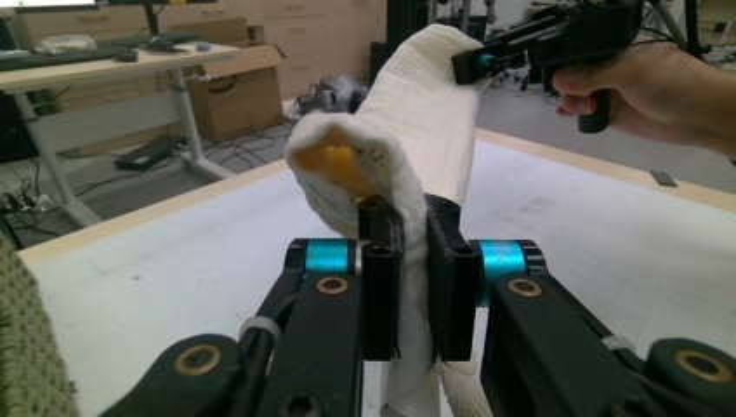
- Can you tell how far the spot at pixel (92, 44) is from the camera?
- 137.3 cm
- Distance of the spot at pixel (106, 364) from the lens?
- 26.0 cm
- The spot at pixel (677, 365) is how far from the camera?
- 5.1 cm
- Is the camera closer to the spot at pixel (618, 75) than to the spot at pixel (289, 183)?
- Yes
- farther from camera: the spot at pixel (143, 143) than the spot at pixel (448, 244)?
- Yes
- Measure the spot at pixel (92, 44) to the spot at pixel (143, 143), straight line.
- 100.8 cm
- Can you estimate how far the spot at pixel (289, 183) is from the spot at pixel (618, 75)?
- 36.5 cm
